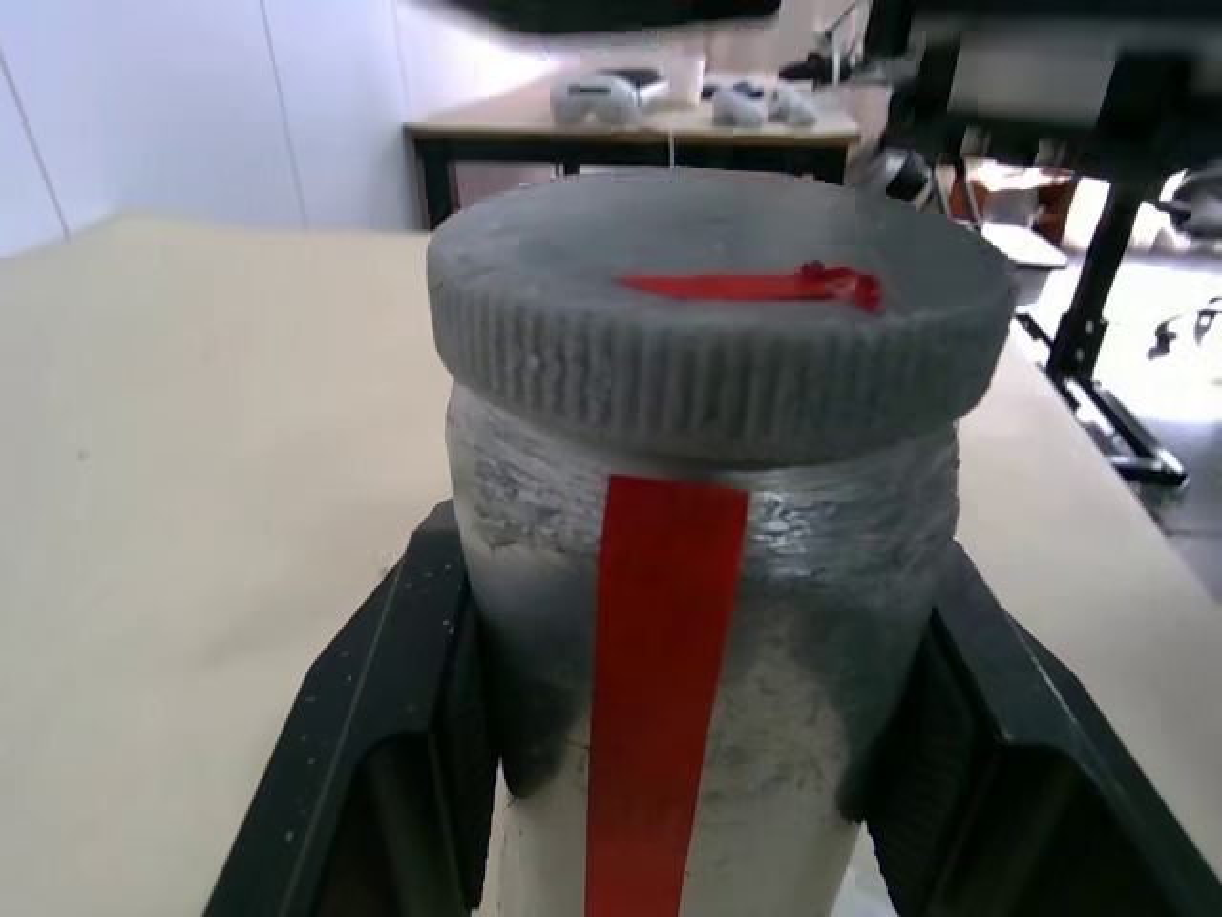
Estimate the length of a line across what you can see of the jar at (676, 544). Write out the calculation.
True size ≈ 4.0 cm
Edges: (464, 544), (948, 544)
Size in the image = 948 − 464 = 484 px
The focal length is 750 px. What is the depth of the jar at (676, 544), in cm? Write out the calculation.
Depth = focal length × true size / size in the image = 750 × 4.0 / 484 = 6.2 cm
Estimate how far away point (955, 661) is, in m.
0.06
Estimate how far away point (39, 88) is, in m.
0.58
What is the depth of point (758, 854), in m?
0.07
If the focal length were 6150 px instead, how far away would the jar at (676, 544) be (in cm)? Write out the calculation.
Depth = focal length × true size / size in the image = 6150 × 4.0 / 484 = 50.8 cm
